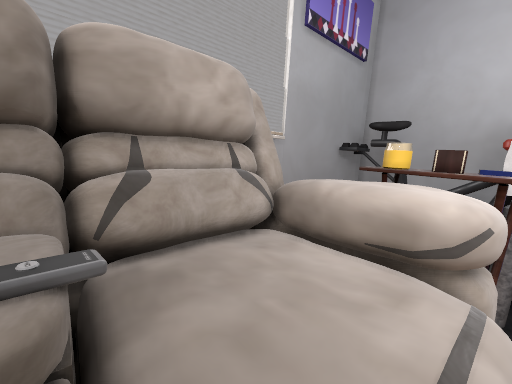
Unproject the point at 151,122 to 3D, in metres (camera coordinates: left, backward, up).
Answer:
(0.242, -0.539, 0.161)

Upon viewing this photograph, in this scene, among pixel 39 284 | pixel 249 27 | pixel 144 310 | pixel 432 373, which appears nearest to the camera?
pixel 39 284

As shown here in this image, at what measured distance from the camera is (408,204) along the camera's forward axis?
452 mm

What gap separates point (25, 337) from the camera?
0.162 metres

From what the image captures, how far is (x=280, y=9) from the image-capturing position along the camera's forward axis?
135.8cm

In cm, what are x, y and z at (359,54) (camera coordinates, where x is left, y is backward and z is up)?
(-81.4, -183.1, 108.1)

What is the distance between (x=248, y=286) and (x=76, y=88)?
19.92 inches

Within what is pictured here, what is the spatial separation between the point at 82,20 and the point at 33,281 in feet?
3.268

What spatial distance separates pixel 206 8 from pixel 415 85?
5.394ft

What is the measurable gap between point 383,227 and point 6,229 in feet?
2.051

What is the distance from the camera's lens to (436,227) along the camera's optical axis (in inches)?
16.29

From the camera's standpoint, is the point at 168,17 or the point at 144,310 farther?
the point at 168,17

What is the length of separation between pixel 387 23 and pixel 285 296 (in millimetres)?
2459

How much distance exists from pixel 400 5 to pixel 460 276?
230.4 cm

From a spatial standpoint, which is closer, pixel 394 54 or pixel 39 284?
pixel 39 284

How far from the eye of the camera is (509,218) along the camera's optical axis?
863mm

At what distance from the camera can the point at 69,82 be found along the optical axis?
0.466 meters

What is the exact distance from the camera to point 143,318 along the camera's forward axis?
0.293 m

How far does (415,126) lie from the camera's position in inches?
72.01

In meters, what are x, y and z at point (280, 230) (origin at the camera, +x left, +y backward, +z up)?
(-0.078, -0.745, -0.123)

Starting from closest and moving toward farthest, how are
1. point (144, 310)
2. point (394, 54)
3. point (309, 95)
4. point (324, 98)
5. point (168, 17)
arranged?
point (144, 310), point (168, 17), point (309, 95), point (324, 98), point (394, 54)

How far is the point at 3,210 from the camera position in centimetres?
33.1

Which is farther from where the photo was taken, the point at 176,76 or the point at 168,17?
the point at 168,17
